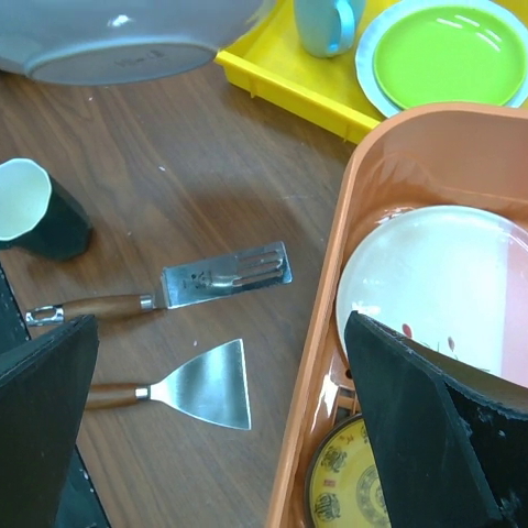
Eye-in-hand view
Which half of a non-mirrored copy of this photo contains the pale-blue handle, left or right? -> Right.
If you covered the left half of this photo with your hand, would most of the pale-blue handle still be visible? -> Yes.
